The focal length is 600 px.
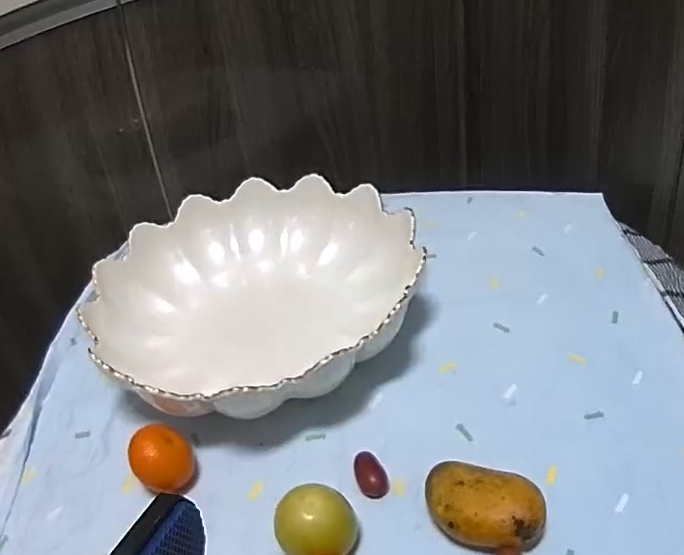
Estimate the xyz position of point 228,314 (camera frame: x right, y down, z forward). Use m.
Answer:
(-0.101, 0.031, 0.522)

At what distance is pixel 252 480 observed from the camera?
382mm

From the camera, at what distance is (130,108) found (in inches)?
25.55

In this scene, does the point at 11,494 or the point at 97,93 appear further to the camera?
the point at 97,93

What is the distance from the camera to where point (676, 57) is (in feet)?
1.553

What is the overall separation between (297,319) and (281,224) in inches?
4.52

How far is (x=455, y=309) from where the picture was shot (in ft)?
1.616

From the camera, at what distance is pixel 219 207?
1.899ft

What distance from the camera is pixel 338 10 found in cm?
69.7

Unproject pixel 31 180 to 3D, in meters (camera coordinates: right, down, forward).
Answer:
(-0.371, -0.118, 0.632)

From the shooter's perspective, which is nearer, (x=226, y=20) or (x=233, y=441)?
(x=233, y=441)

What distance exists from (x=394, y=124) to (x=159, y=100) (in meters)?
0.327

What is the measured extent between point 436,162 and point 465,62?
0.159 meters

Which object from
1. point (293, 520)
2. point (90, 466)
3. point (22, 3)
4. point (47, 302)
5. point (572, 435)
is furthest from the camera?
point (47, 302)

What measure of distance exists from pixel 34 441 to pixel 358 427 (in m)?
0.269

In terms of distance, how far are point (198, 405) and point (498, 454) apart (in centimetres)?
19.9

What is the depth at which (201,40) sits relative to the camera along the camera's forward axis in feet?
2.125

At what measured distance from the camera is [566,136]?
0.665m

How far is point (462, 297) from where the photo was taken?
502mm

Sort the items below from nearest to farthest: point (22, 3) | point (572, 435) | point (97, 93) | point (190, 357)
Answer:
1. point (572, 435)
2. point (190, 357)
3. point (22, 3)
4. point (97, 93)

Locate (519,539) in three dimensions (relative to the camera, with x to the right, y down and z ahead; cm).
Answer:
(9.2, 14.1, 28.9)

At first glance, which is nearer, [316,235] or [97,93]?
[316,235]

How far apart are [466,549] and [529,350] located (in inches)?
6.97
